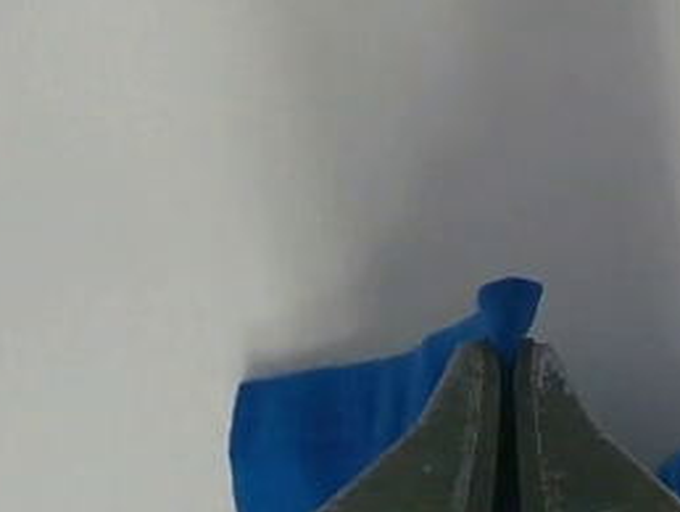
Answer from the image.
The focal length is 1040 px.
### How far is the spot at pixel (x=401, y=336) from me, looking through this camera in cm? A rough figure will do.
About 28 cm

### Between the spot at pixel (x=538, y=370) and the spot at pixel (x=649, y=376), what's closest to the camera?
The spot at pixel (x=538, y=370)

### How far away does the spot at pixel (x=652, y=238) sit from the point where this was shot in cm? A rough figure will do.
About 25 cm

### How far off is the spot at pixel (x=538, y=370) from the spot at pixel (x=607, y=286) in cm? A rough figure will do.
About 13 cm

